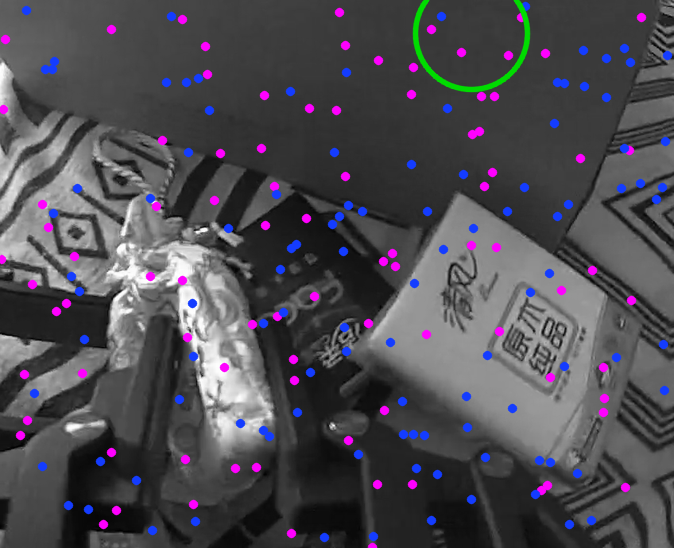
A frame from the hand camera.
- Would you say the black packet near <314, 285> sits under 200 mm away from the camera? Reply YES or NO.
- YES
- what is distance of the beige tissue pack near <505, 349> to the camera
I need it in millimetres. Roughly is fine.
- I'd estimate 117 mm.
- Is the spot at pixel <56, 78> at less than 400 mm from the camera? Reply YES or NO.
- YES
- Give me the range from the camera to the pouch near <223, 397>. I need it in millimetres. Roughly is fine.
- About 95 mm from the camera.
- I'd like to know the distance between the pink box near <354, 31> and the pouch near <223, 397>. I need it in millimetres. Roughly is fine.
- Roughly 91 mm in a straight line.
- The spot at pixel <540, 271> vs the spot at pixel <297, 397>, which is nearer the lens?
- The spot at pixel <297, 397> is nearer.
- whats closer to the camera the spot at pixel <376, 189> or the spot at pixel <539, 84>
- The spot at pixel <539, 84> is nearer the lens.
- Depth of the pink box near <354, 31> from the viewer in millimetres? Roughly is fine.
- It's 111 mm away.
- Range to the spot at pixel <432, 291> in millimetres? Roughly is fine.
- Roughly 121 mm.
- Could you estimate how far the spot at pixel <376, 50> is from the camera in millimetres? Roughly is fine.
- Looks like 114 mm.
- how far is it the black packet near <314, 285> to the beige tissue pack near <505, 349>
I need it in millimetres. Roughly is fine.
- approx 60 mm
